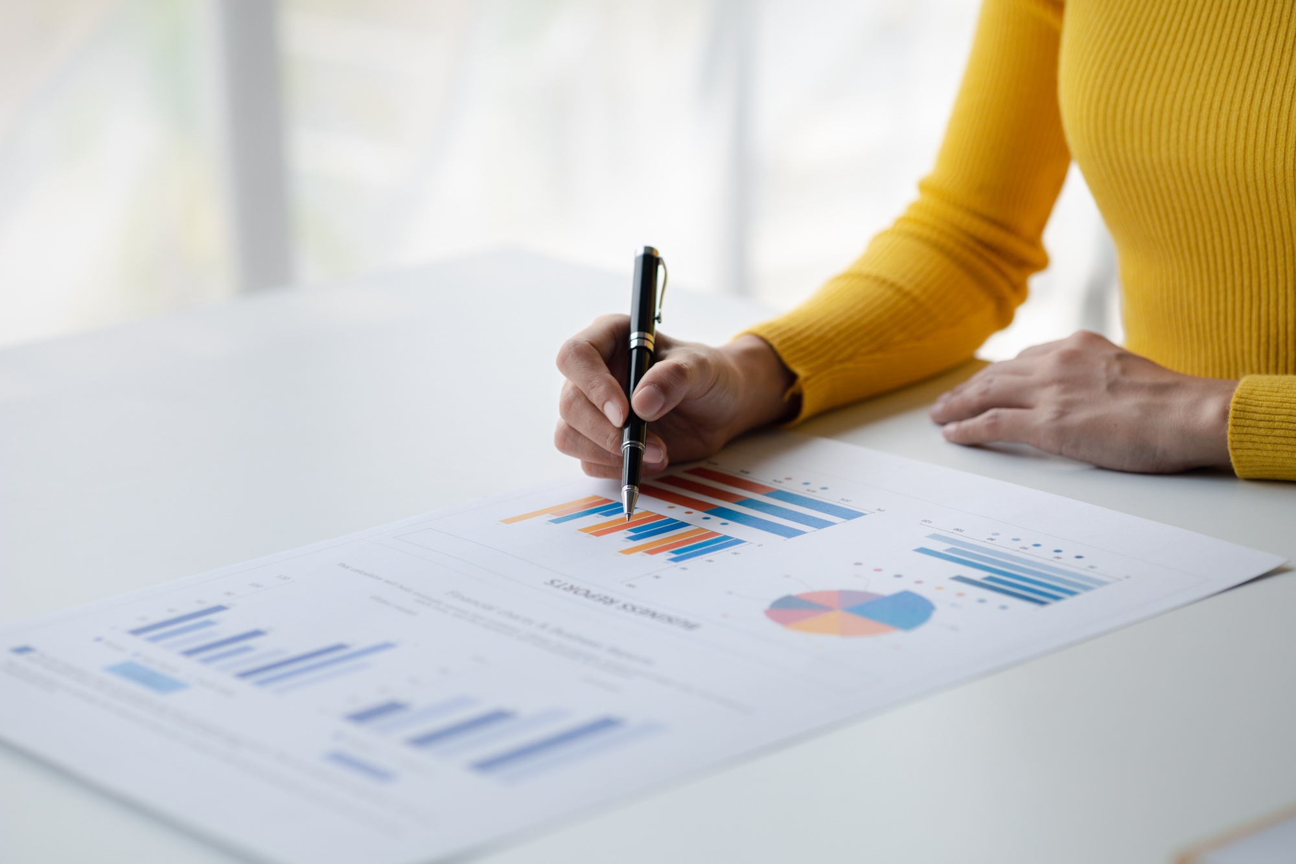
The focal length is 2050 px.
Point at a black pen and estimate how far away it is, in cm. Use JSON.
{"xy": [636, 371], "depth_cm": 100.6}
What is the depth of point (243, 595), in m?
0.853
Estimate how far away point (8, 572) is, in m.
0.891
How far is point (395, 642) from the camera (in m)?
0.806
